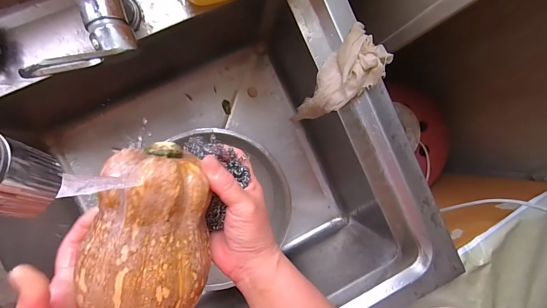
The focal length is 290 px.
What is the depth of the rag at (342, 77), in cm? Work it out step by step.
Edge pixels: (364, 25), (291, 119)
Actual span ≈ 17.6 cm
Apparent span = √((364 - 291)² + (119 - 25)²) = 119 px
Distance = focal length × actual span / apparent span = 290 × 17.6 / 119 = 42.9 cm
